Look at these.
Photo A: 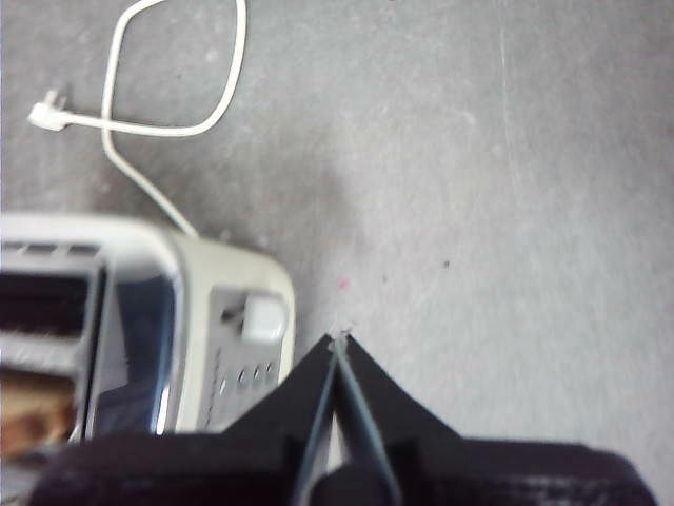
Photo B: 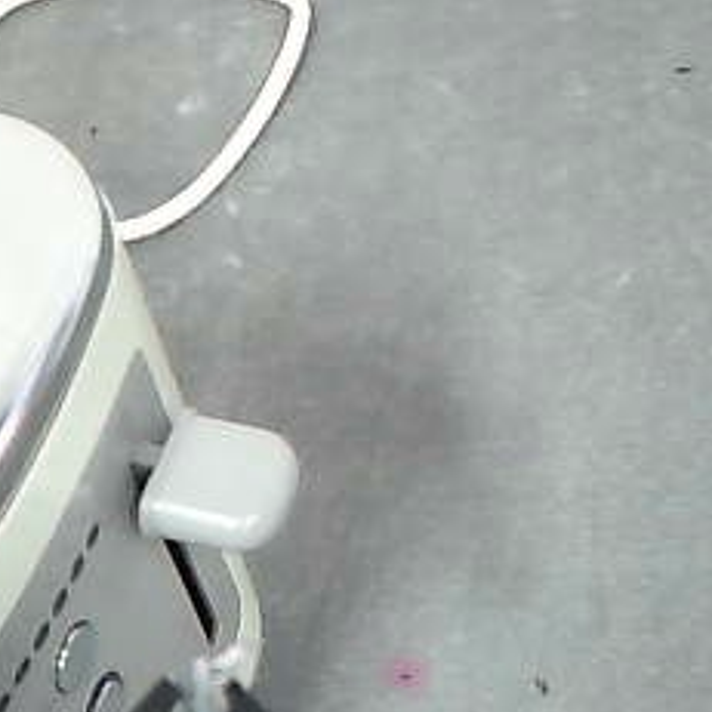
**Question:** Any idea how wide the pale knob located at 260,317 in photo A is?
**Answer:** 2.8 cm.

